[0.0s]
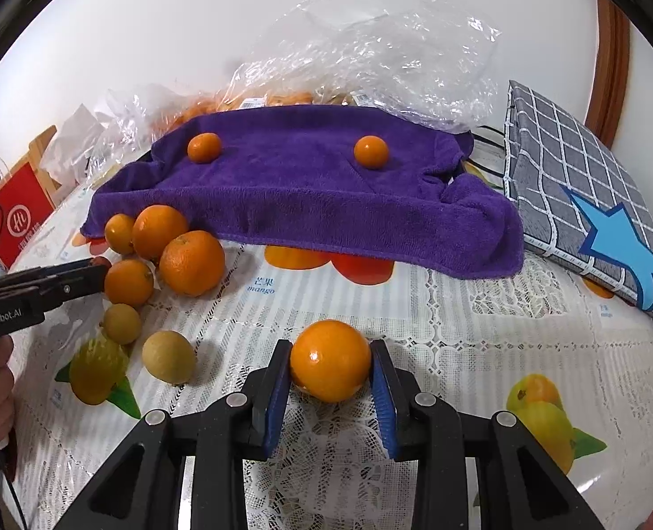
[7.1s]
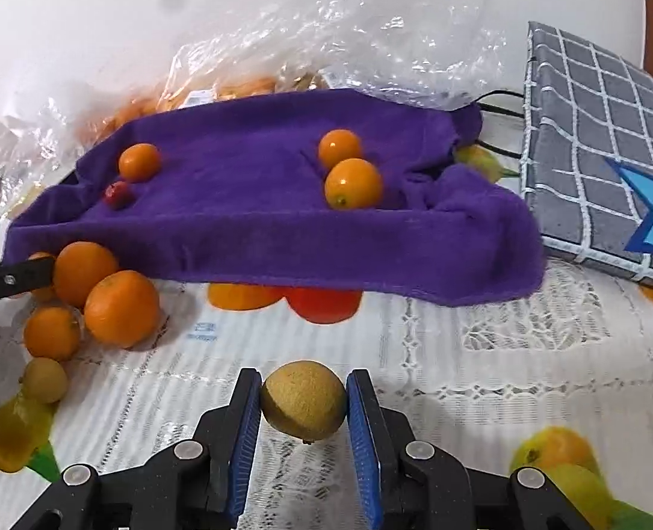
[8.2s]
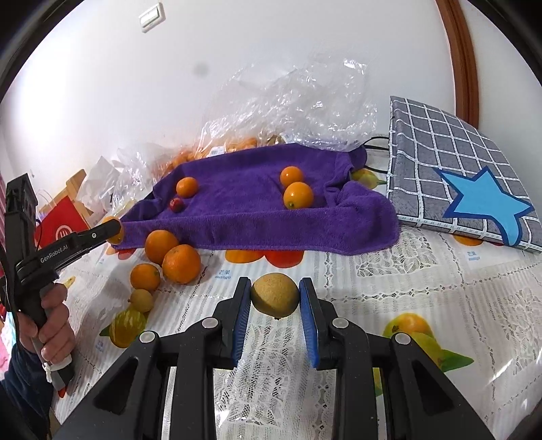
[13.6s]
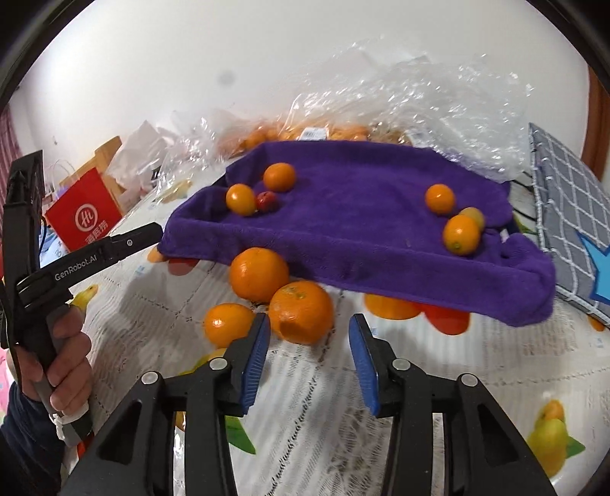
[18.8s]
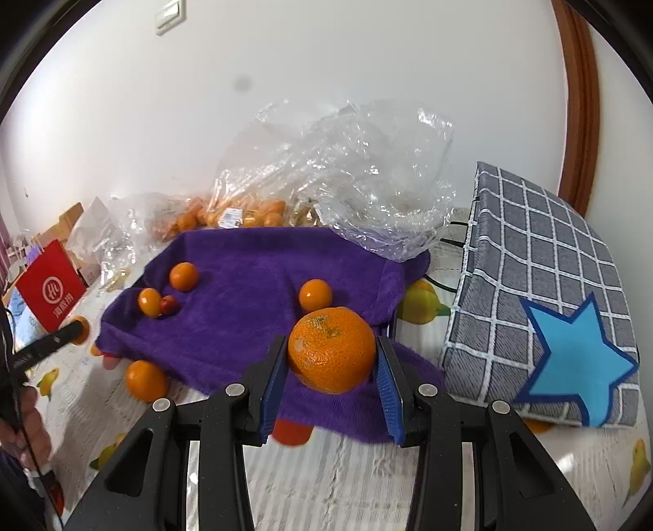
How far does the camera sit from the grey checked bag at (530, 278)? Somewhere near 20.5 cm.
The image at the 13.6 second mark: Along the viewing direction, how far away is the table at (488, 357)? 11.5 cm, roughly.
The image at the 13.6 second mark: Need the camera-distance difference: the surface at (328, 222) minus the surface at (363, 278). Just about 6.2 cm.
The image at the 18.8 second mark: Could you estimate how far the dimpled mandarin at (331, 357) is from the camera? The camera is 9.9 cm from the dimpled mandarin at (331, 357).
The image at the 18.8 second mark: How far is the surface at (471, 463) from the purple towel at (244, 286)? 28.7 cm or so.
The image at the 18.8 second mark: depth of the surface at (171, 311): Around 25.5 cm.
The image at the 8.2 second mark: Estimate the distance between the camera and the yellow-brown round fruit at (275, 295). Somewhere near 10.2 cm.
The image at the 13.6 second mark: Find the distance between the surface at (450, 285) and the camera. 13.8 cm, roughly.
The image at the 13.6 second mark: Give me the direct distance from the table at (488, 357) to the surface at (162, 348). roughly 24.3 cm
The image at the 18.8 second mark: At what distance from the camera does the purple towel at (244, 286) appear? Approximately 28.7 cm.
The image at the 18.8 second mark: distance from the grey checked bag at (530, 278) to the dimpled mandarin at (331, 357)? approx 23.8 cm
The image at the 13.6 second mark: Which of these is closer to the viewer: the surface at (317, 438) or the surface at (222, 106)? The surface at (317, 438) is closer.
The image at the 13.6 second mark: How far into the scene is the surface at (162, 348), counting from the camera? 15.2 cm.
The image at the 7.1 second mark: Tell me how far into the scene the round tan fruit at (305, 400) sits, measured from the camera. Around 10.1 cm.
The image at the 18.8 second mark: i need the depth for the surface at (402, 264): About 24.1 cm from the camera.
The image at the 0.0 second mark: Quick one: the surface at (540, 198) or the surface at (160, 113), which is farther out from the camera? The surface at (160, 113) lies farther out.
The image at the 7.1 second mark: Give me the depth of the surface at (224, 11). Roughly 38.2 cm from the viewpoint.
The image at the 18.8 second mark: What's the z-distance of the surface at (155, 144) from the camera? 44.2 cm, roughly.
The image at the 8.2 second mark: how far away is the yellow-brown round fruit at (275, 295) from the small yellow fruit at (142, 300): About 14.9 cm apart.
